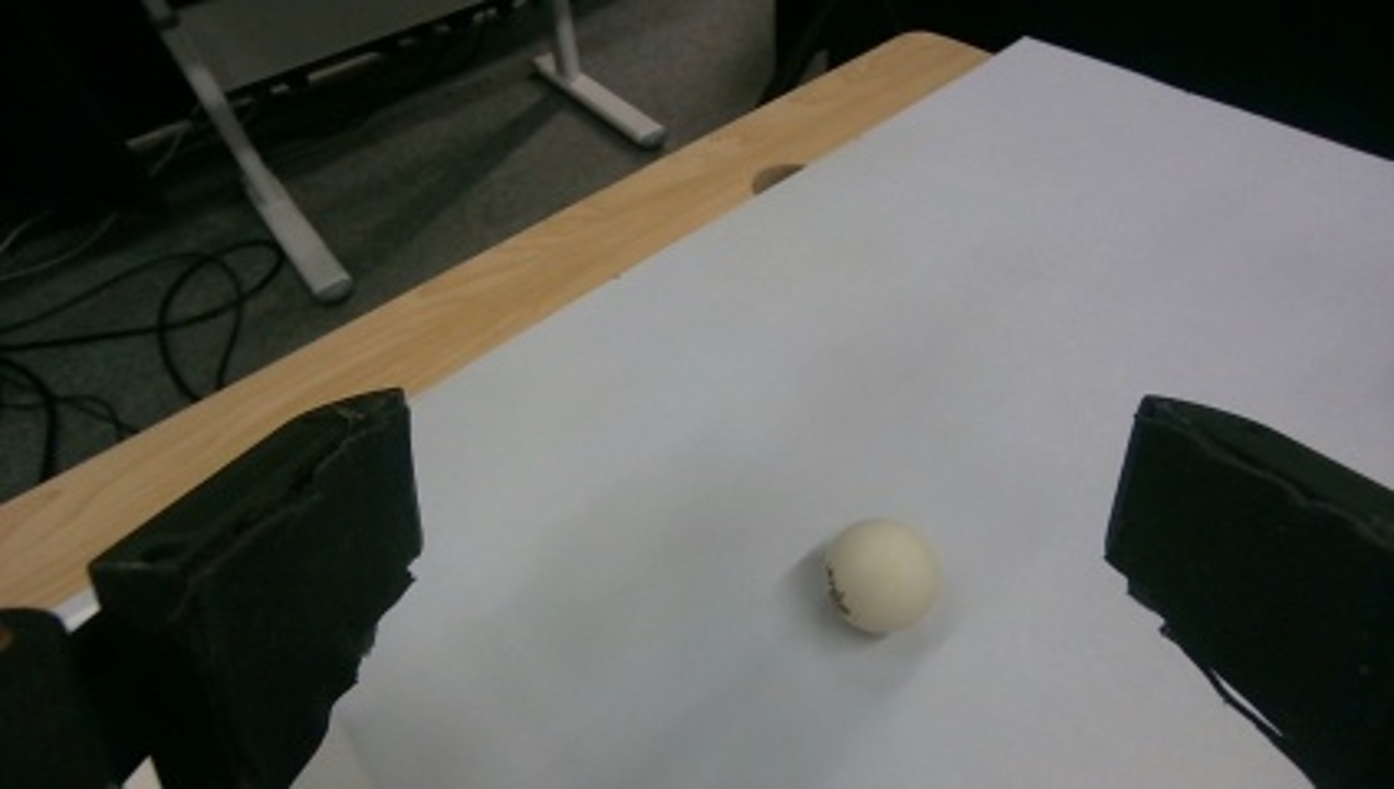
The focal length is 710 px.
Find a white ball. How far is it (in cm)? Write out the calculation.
Location: (882, 567)
Endpoints: (826, 576), (938, 576)
Size in the image = 938 - 826 = 112 px
True size ≈ 3.8 cm
Depth = focal length * true size / size in the image = 710 * 3.8 / 112 = 24.1 cm
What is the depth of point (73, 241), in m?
1.477
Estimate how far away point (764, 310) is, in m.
0.370
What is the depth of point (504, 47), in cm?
190.7
